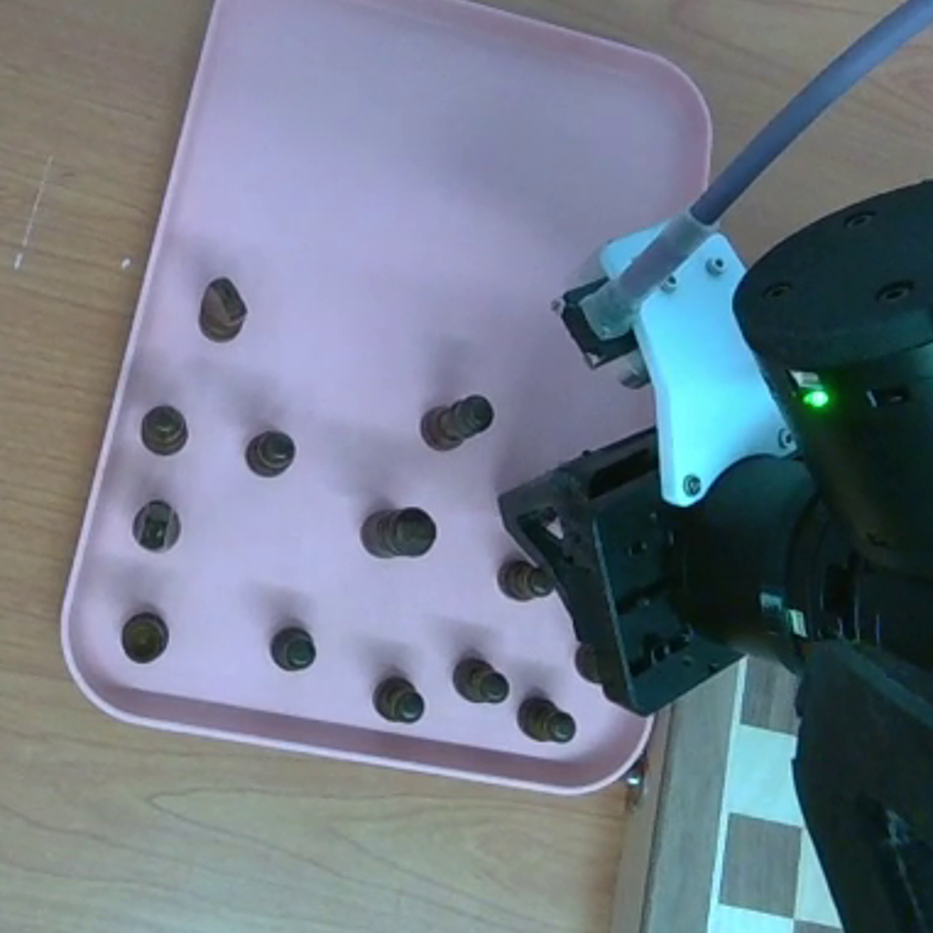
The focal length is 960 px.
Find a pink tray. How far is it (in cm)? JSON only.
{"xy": [402, 165], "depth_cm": 39.9}
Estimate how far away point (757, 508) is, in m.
0.252
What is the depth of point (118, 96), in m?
0.385
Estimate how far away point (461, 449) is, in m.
0.377
